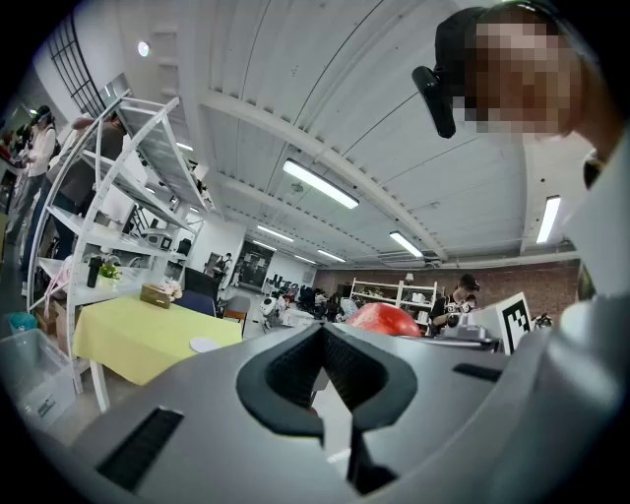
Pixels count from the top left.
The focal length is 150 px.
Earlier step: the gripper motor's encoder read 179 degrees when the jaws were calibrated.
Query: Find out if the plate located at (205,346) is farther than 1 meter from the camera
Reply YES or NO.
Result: NO.
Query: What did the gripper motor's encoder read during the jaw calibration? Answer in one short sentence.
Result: The encoder read 179 degrees.
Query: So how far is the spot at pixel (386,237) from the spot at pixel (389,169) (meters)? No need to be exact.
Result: Approximately 2.2 meters.
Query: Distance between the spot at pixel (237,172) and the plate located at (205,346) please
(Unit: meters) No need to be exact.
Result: Approximately 3.2 meters.
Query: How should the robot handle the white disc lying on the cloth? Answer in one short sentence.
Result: Grip it gently by its rim and keep it level while lifting.
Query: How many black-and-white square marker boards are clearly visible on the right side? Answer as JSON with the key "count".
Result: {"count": 1}
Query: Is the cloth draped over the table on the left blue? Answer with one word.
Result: No
